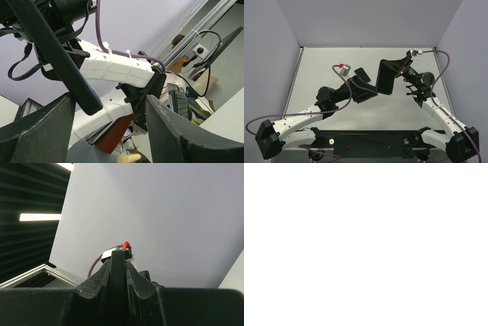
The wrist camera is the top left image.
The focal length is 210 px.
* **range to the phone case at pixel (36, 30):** 5 inches
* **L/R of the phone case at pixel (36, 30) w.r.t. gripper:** left
